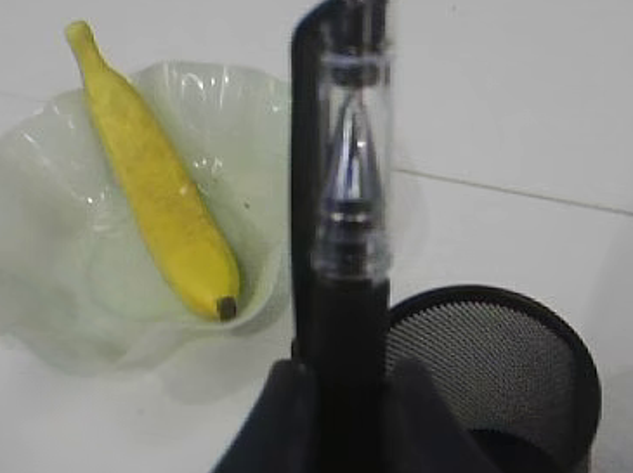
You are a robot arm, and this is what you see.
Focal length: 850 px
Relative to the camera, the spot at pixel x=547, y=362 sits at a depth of 30.2 cm.
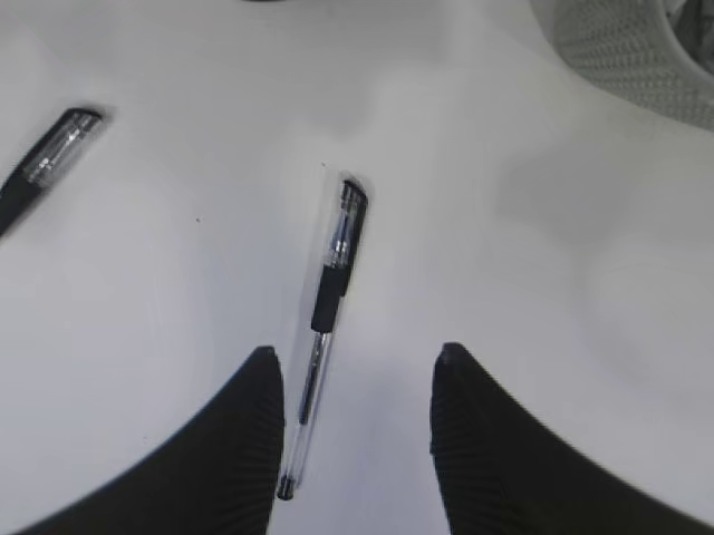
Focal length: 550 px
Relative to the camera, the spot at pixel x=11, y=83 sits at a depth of 21.9 cm.
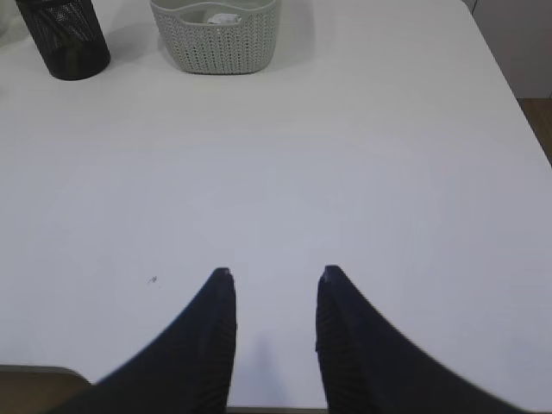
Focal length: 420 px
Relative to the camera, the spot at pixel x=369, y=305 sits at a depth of 9.2 cm.
